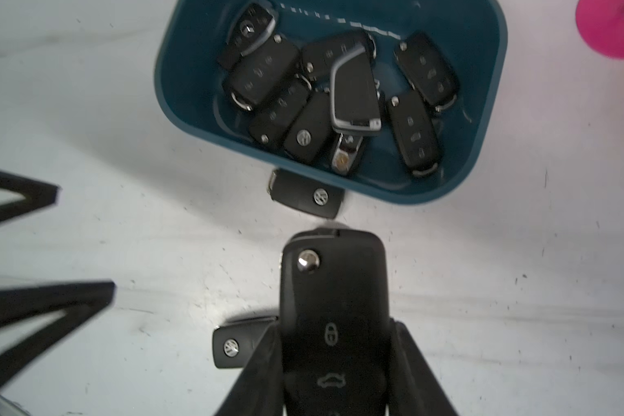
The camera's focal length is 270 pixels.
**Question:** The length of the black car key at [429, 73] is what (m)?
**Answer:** Around 0.069 meters, longest side.

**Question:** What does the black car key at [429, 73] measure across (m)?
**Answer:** My estimate is 0.036 meters.

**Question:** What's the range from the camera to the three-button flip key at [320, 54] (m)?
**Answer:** I'd say 0.250 meters.

